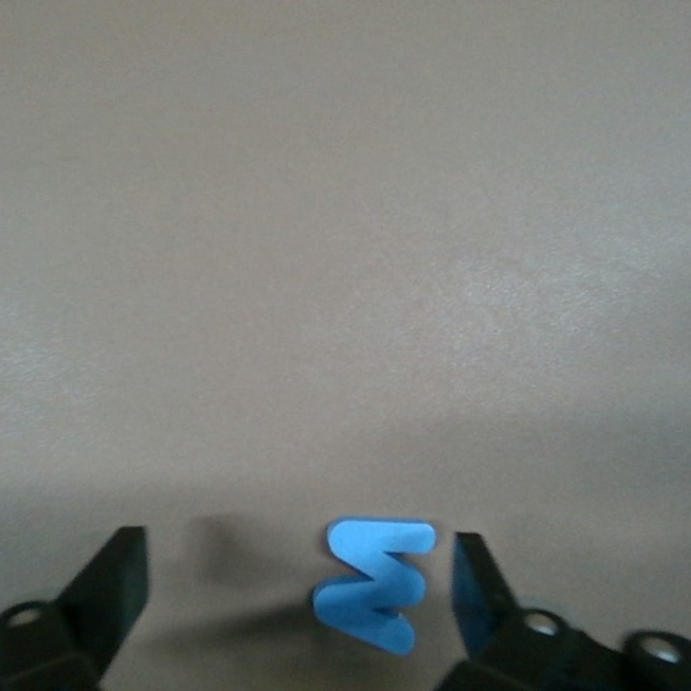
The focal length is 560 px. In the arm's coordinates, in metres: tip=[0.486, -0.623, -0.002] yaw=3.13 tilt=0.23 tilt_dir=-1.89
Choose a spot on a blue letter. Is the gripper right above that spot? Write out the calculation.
Blue letter: at (373, 583)
Where the gripper would land: (300, 558)
Offset right in the image ~ 0.021 m
Offset up in the image ~ -0.006 m
Image right, in the arm's axes = (cos(yaw), sin(yaw)) = (cos(3.13), sin(3.13)) = (-1.000, 0.012)
Image up, in the arm's axes = (-sin(yaw), cos(yaw)) = (-0.012, -1.000)
Move = offset right * image right + offset up * image up = 0.021 * (-1.000, 0.012) + (-0.006) * (-0.012, -1.000) = (-0.021, 0.006) m
Target = tip + move = (0.486, -0.623) + (-0.021, 0.006) = (0.465, -0.617) m
Length of the move = sqrt((-0.021)**2 + 0.006**2) = 0.022 m
Lined up (within 0.02 m)? 0.022 >= 0.02, so no
